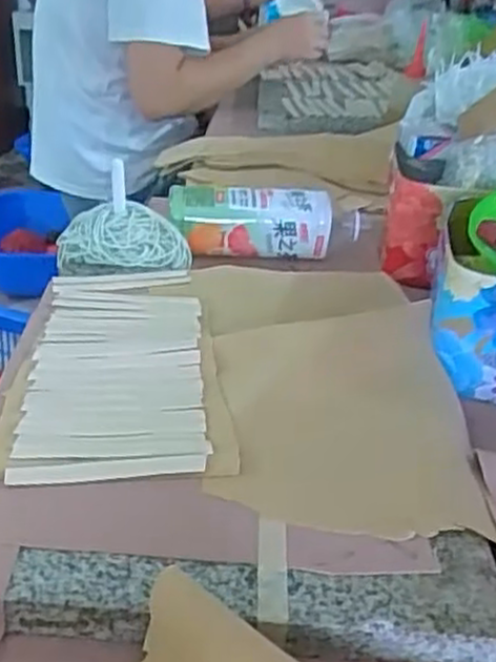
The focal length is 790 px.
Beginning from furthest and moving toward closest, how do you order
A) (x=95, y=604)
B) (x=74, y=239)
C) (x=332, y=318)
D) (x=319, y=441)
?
(x=74, y=239), (x=332, y=318), (x=319, y=441), (x=95, y=604)

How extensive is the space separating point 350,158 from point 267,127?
247mm

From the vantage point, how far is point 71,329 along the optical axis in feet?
1.976

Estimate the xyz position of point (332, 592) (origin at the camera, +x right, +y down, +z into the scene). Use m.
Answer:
(0.042, 0.130, 0.391)

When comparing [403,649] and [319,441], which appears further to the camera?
[319,441]

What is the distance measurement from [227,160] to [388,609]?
765mm

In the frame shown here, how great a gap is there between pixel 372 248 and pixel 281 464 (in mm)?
424

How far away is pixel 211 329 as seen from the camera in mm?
602

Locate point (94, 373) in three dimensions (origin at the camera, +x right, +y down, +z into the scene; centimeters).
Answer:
(-10.7, 3.0, 54.7)

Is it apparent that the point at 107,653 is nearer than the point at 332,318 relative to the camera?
Yes

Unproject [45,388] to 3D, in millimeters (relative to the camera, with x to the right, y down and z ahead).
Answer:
(-136, 39, 527)

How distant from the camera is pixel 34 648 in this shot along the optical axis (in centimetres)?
37.4

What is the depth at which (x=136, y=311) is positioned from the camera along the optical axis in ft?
2.081

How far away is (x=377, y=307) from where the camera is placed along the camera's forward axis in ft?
2.063

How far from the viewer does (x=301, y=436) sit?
495 millimetres

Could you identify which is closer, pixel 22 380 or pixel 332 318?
pixel 22 380

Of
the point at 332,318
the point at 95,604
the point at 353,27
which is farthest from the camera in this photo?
the point at 353,27

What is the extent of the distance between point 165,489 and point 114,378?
4.68 inches

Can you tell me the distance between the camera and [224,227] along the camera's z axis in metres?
0.786

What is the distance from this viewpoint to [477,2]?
195.8 centimetres

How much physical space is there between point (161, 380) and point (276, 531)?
155mm

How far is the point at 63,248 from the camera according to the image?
717mm

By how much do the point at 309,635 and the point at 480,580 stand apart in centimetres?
9.6
